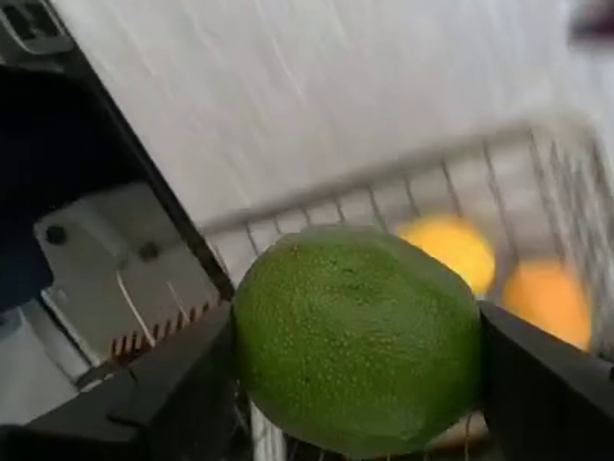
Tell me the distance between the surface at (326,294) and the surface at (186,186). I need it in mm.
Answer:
360 millimetres
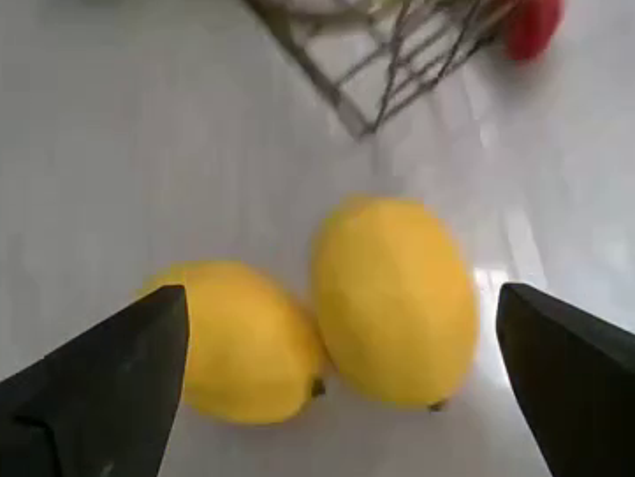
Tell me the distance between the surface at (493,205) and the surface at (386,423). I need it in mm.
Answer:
90 millimetres
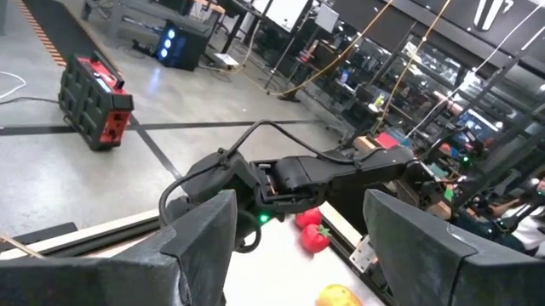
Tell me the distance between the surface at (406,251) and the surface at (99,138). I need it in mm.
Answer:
1901 millimetres
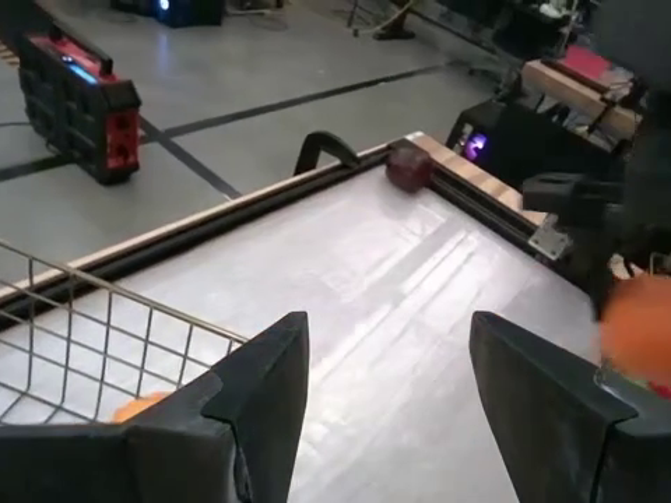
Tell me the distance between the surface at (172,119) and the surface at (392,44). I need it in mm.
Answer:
2878 millimetres
